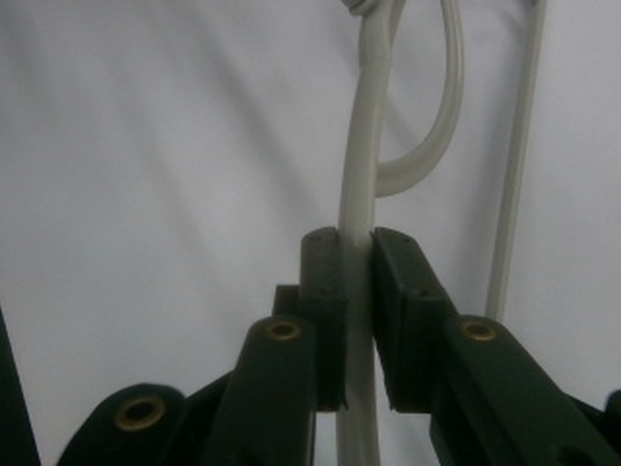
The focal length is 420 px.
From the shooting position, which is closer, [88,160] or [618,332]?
[618,332]

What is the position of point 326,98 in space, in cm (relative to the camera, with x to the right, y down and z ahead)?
(0.9, -7.2, 22.5)

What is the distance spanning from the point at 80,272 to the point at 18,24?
16.1 centimetres

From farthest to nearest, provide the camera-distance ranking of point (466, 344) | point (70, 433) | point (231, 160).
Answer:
point (231, 160) → point (70, 433) → point (466, 344)

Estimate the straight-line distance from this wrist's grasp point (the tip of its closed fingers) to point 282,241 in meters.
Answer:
0.090

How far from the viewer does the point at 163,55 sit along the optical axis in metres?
0.236

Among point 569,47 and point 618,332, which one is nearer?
point 618,332

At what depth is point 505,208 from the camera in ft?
0.664

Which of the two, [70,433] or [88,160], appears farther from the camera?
[88,160]

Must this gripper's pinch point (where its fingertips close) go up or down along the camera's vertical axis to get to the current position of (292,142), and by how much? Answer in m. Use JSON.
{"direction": "up", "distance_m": 0.053}

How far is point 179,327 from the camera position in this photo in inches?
7.39

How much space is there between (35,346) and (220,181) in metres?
0.110

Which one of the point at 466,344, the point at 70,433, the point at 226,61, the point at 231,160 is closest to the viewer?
the point at 466,344

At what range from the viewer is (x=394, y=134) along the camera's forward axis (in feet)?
0.712

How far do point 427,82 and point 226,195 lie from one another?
123 millimetres

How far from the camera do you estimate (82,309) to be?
7.52 inches

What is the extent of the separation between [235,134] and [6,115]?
125 mm

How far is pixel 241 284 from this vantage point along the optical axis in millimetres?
193

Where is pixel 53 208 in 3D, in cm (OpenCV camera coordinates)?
(-12.6, -1.2, 20.8)

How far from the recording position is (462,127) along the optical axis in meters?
0.217

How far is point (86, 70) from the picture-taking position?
9.22 inches

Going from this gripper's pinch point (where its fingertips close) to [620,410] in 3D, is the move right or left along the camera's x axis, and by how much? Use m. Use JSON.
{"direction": "right", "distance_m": 0.031}

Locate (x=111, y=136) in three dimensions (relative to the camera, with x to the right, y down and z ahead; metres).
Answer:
(-0.104, -0.050, 0.220)

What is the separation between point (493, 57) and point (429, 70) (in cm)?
3.7

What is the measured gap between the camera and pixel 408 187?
198 mm

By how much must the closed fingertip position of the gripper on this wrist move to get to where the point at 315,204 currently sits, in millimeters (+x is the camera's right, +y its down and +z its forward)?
(-8, -20, 93)

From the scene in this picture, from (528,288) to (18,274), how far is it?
0.773ft
